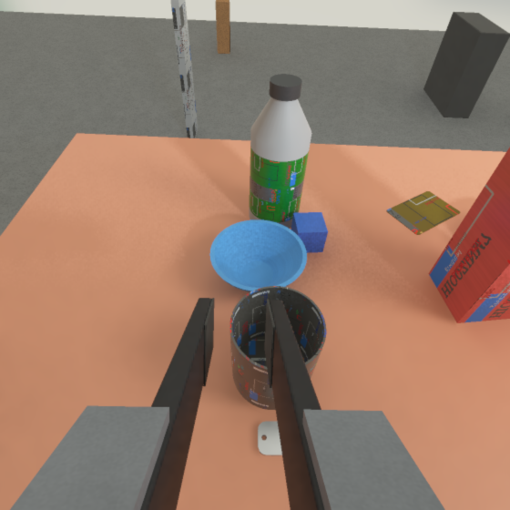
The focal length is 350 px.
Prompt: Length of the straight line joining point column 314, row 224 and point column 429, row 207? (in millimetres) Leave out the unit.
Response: 187

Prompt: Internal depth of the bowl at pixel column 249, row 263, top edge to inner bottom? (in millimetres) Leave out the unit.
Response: 34

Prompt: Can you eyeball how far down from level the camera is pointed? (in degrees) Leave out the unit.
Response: 48

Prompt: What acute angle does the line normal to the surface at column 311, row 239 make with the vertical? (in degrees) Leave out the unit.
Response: 90

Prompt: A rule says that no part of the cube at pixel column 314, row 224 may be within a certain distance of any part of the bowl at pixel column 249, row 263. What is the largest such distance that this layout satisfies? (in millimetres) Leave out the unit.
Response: 5

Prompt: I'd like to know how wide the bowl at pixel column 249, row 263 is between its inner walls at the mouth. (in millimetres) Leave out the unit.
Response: 90

